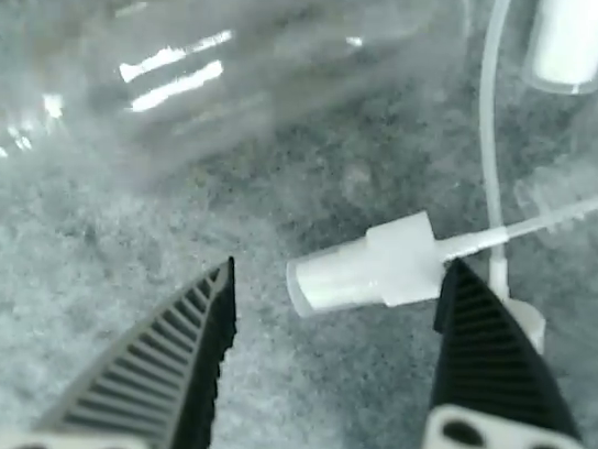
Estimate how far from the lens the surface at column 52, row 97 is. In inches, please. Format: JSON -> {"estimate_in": 5.3}
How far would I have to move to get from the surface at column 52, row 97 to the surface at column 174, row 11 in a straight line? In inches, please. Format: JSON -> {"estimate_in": 1.6}
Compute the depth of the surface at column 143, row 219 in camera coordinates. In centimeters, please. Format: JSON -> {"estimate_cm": 14.4}
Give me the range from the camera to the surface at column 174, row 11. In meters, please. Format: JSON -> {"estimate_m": 0.124}
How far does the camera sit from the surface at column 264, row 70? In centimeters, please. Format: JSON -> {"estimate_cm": 12.8}
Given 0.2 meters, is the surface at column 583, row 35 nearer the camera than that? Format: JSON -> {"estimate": true}
